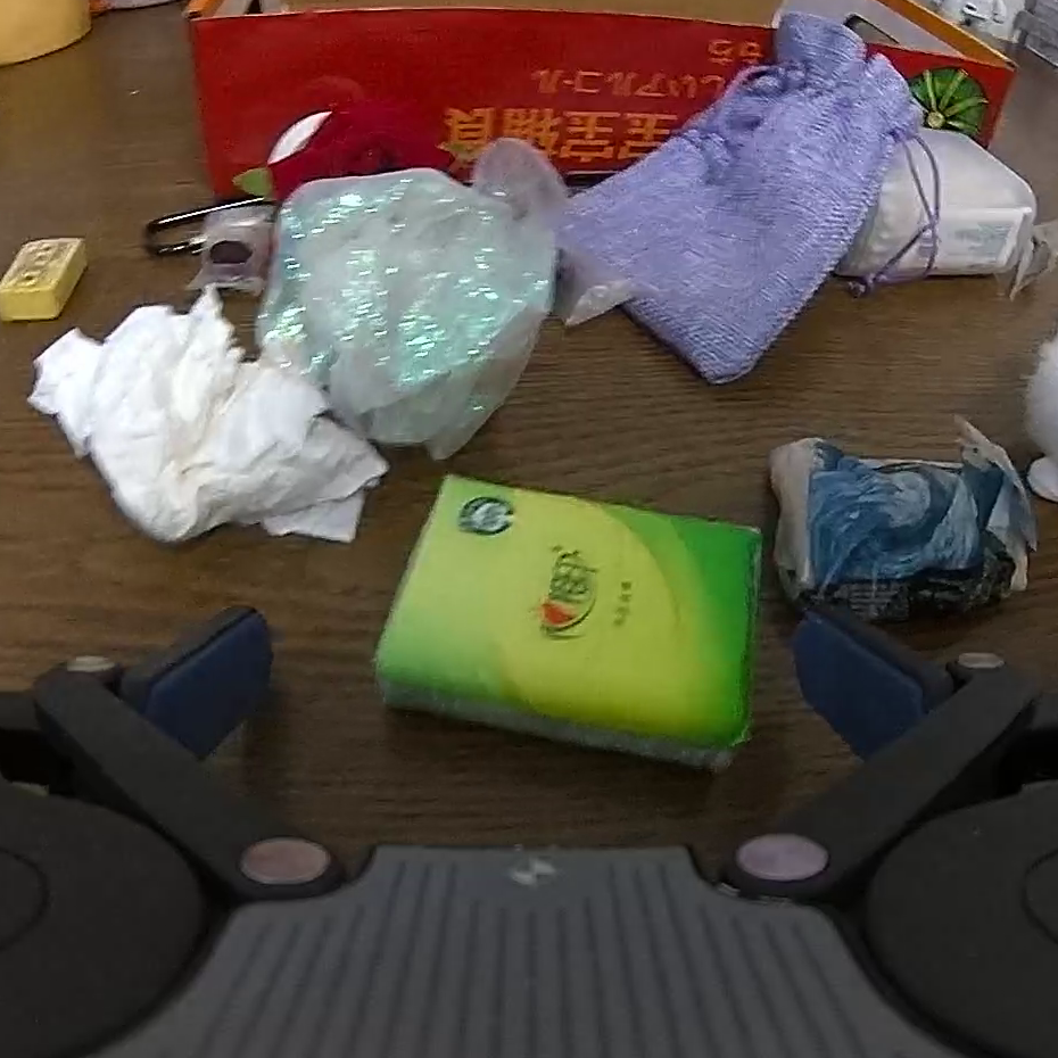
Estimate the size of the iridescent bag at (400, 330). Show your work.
Actual size ≈ 6.5 cm
Edge pixels: (376, 443), (435, 169)
Size in pixels = √((435 − 376)² + (443 − 169)²) = 280 px
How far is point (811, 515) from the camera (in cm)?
17.6
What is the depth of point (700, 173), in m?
0.28
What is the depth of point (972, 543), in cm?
16.8
